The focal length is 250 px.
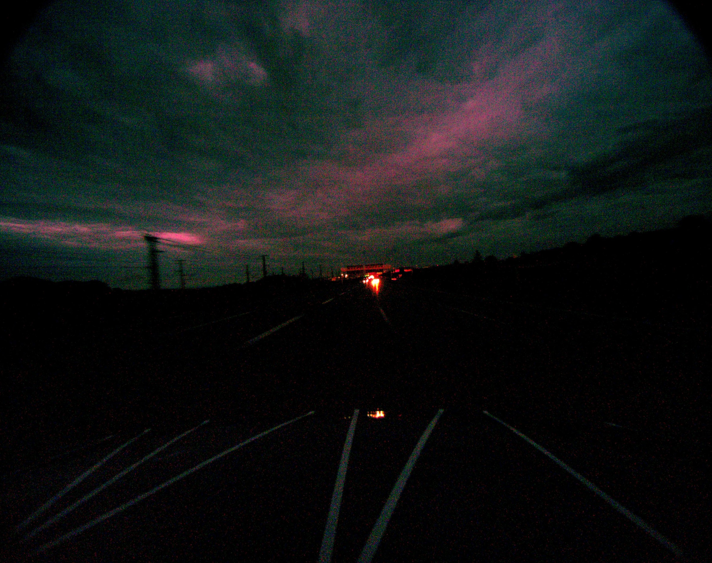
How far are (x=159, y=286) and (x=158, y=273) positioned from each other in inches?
82.4

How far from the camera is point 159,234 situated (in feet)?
134

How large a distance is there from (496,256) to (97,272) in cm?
8652

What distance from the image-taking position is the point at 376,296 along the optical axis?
25411 millimetres

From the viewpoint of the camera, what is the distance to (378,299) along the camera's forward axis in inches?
858

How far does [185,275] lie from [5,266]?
52.2 m

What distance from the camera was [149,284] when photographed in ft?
130

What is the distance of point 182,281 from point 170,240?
42.2 metres

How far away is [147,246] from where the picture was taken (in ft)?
131

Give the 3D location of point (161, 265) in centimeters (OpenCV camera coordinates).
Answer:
(-3238, -313, 4123)

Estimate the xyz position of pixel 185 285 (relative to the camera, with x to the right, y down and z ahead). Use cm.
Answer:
(-5349, 27, 7776)

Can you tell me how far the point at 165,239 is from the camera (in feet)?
135

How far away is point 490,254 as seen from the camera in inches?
2884

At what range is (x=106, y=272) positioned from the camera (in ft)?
125

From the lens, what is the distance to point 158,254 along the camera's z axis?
133 ft

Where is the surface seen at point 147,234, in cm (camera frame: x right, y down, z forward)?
(-3344, -798, 3981)
